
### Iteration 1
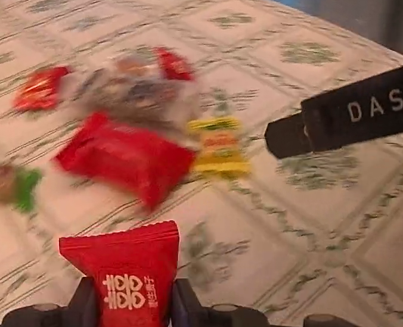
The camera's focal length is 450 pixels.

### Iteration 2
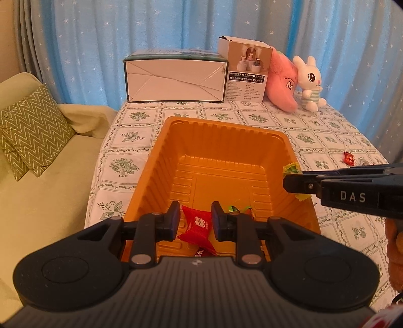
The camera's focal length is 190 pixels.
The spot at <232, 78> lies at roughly 49 cm from the camera.
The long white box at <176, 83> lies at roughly 47 cm from the camera.

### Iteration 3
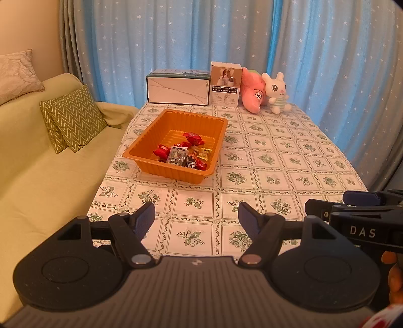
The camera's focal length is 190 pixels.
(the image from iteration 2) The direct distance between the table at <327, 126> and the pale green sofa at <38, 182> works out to 119 cm.
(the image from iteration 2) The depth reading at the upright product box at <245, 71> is 48 cm.
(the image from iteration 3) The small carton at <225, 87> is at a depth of 76 cm.
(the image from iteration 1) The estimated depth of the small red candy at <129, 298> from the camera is 13 cm.
